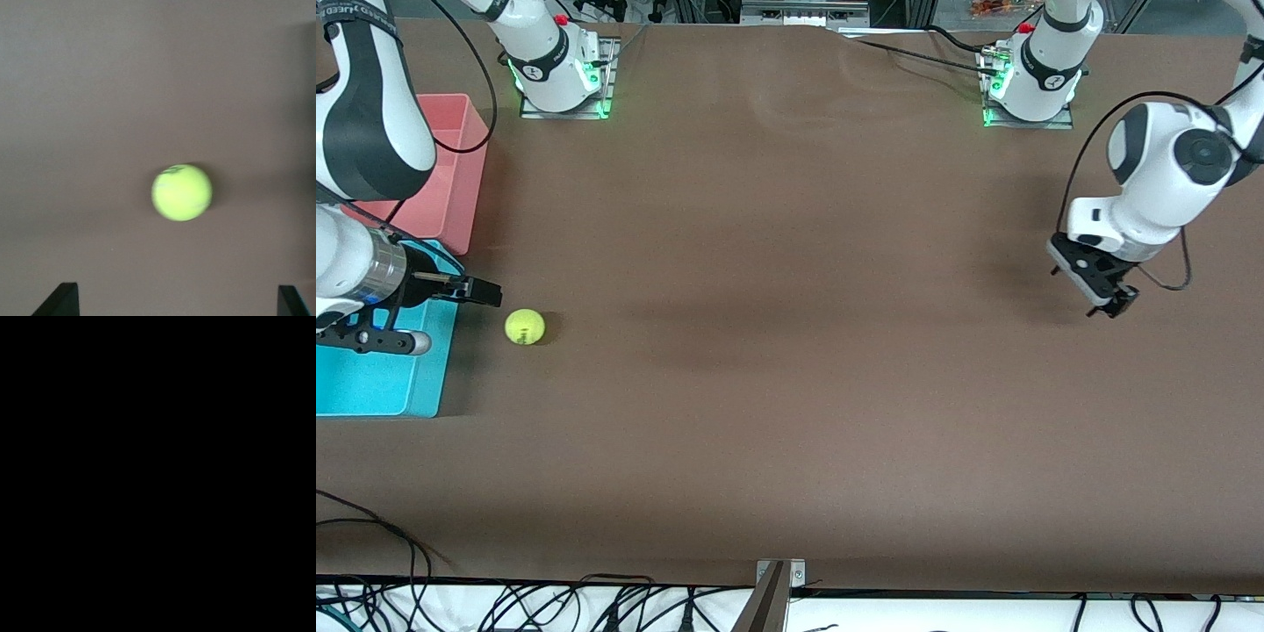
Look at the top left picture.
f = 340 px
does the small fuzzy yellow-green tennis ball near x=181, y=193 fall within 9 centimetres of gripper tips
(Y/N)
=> N
